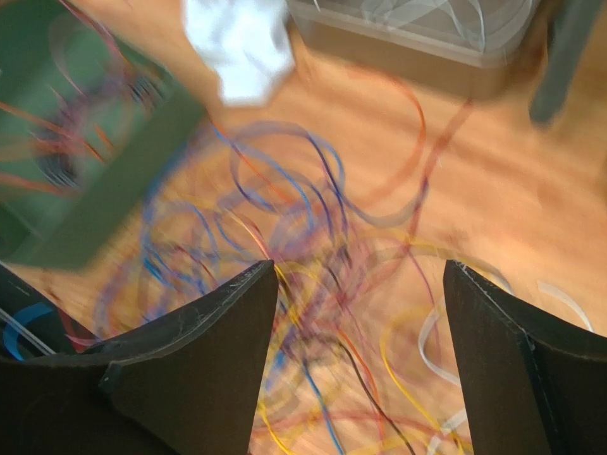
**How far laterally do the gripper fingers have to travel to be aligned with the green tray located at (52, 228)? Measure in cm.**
About 21.9 cm to the left.

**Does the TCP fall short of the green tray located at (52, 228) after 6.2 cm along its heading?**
Yes.

